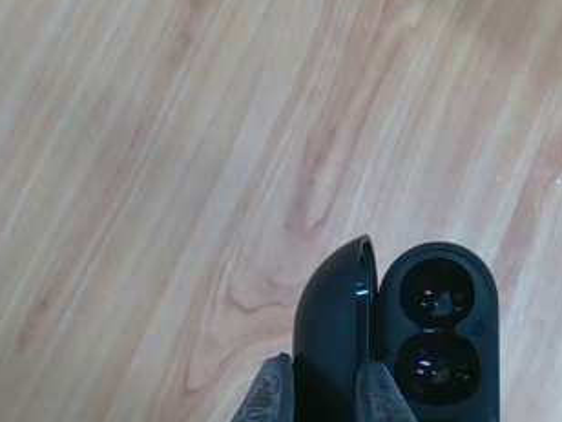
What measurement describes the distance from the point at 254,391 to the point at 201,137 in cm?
23.6

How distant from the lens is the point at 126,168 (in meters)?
0.338

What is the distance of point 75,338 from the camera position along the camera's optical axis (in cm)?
32.2

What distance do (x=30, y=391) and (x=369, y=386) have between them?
227 millimetres

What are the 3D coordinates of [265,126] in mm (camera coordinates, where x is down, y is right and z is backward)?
(-36, -6, -351)

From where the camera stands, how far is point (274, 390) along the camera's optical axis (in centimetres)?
12.1

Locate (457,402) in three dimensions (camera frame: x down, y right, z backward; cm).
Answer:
(3.6, 3.3, -14.5)

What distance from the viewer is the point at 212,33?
355mm

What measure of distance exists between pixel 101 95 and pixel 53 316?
9.4cm

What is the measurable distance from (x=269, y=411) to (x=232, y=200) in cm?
23.5

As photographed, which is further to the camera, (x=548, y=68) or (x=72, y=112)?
(x=548, y=68)

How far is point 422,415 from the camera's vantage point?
145 millimetres

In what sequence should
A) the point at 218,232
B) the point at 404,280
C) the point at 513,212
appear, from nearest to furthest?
the point at 404,280 < the point at 218,232 < the point at 513,212

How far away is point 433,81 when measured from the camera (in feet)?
1.205

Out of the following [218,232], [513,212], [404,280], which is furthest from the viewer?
[513,212]

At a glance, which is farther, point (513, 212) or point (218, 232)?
point (513, 212)

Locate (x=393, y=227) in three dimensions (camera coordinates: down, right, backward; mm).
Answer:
(8, 50, -351)

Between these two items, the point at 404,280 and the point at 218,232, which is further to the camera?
the point at 218,232

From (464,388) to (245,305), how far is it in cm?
19.5

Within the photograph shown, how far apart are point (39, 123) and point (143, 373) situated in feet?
0.365

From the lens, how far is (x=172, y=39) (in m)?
0.352

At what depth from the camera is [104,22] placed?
34.8 cm

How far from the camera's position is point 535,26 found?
15.01 inches
